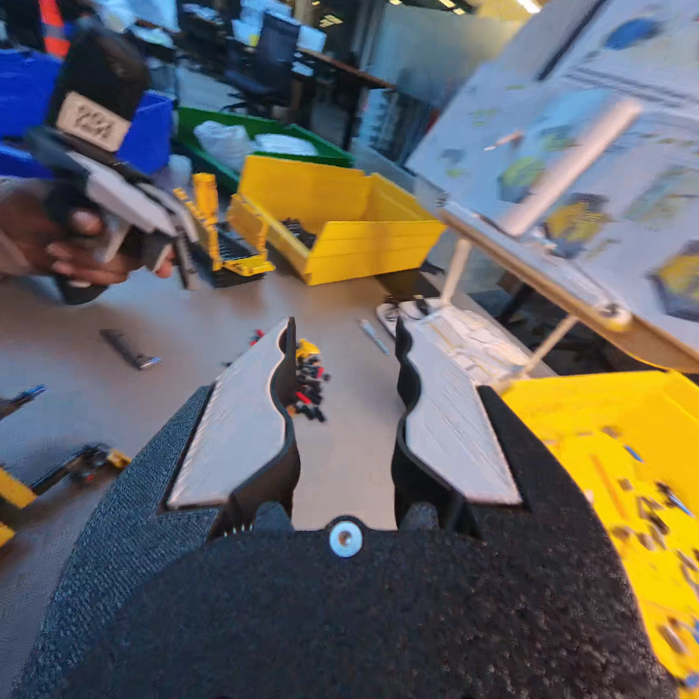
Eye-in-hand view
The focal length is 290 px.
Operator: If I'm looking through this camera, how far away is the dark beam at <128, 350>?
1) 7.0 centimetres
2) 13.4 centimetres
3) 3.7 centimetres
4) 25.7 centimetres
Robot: 4
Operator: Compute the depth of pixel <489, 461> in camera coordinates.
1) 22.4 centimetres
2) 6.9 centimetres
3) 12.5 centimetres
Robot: 2
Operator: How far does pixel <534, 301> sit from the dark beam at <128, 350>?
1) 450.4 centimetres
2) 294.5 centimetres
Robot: 2
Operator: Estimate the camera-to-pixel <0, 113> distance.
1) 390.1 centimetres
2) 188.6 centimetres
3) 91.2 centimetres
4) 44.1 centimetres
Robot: 4
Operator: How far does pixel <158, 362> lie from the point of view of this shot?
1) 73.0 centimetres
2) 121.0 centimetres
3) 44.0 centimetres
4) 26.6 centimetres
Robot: 4
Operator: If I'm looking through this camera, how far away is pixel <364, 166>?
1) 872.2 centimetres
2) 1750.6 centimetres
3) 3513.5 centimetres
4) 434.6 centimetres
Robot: 4
